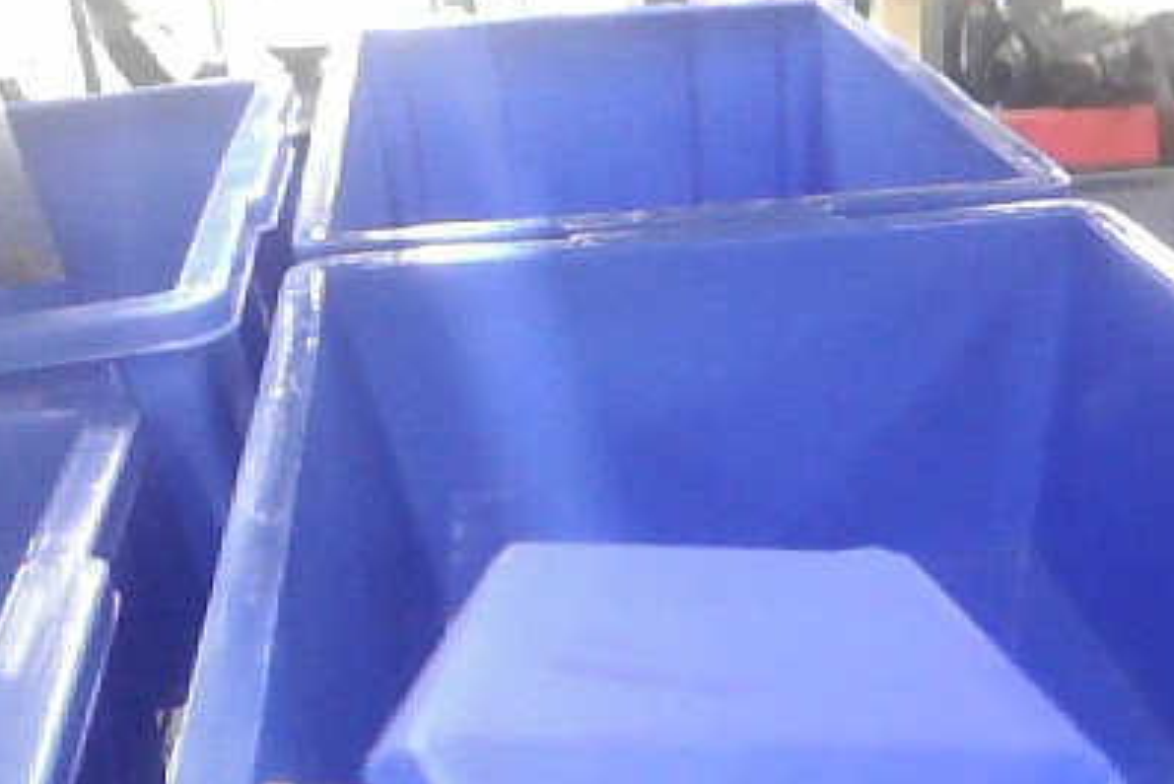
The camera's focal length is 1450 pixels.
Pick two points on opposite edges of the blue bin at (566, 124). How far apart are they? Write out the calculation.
Real size ≈ 34.5 cm
Opposite edges: (315, 144), (961, 94)
Size in pixels = √((961 − 315)² + (144 − 94)²) = 648 px
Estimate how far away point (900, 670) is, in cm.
9.4
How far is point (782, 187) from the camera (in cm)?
107.7
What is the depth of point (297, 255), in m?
0.615
